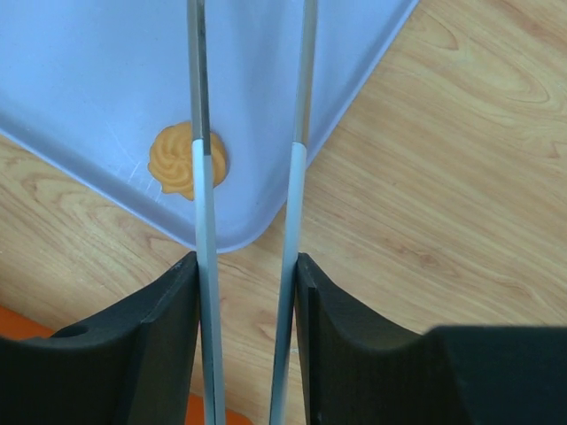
distance from fingertips to the swirl cookie?
Answer: 3.4 in.
